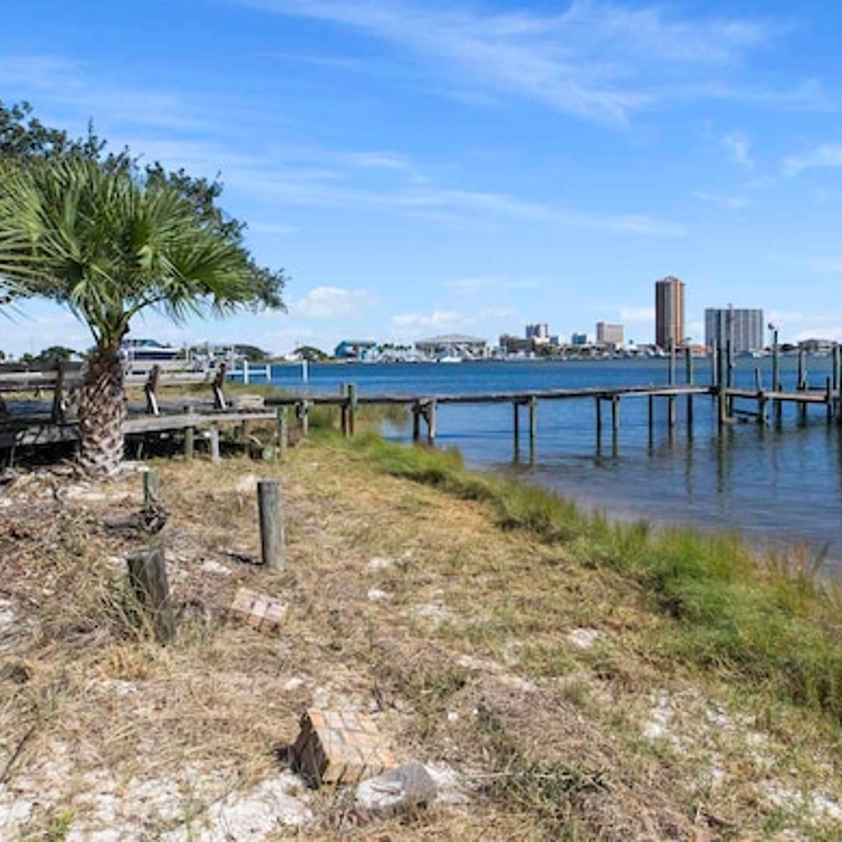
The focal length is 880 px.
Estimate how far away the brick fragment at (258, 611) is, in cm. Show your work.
Opposite edges: (231, 601), (285, 619)
Actual size ≈ 37.7 cm
Apparent size = √((285 − 231)² + (619 − 601)²) = 57 px
Distance = focal length × actual size ÷ apparent size = 880 × 37.7 ÷ 57 = 582.0 cm
